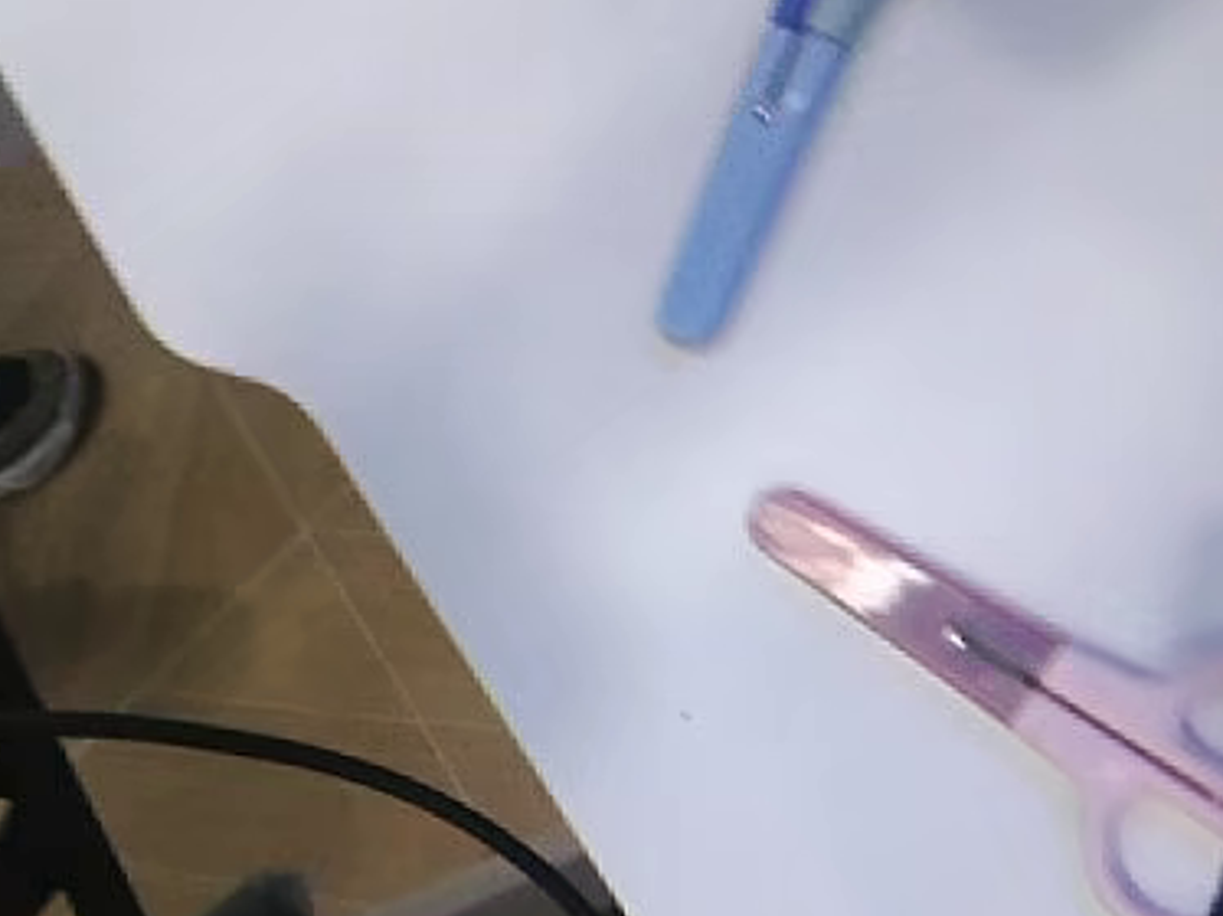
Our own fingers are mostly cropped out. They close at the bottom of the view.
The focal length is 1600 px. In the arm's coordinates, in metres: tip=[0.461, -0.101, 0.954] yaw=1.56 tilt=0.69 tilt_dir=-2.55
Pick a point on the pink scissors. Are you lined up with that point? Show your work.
Pink scissors: at (1087, 711)
Going straight down, the gripper lands at: (1153, 830)
Gap right in the image: about -0.010 m
Gap up in the image: about 0.021 m
Image right, in the arm's axes = (cos(yaw), sin(yaw)) = (cos(1.56), sin(1.56)) = (0.011, 1.000)
Image up, in the arm's axes = (-sin(yaw), cos(yaw)) = (-1.000, 0.011)
Move = gap right * image right + gap up * image up = -0.010 * (0.011, 1.000) + 0.021 * (-1.000, 0.011) = (-0.021, -0.010) m
New position = tip + move = (0.461, -0.101) + (-0.021, -0.010) = (0.440, -0.111) m
Length of the move = sqrt((-0.021)^2 + (-0.010)^2) = 0.023 m
Lined up (within 0.02 m)? 0.023 >= 0.02, so no
